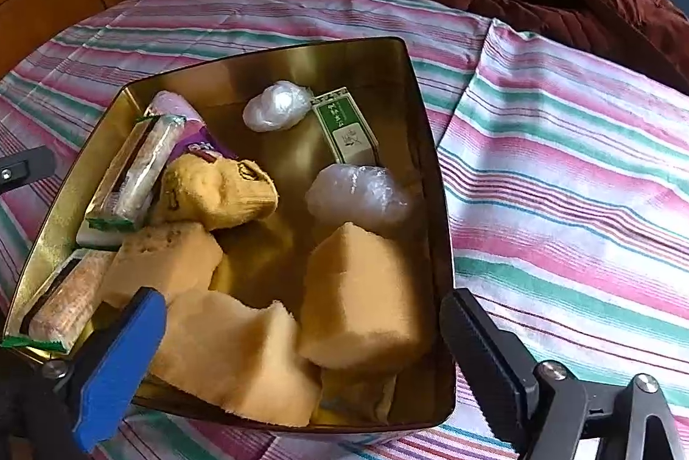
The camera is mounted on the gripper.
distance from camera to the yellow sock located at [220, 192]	23.2 cm
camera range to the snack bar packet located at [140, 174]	25.7 cm
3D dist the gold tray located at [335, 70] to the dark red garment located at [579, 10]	38.8 cm
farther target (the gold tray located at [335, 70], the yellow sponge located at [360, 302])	the gold tray
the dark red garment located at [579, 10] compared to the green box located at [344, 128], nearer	the green box
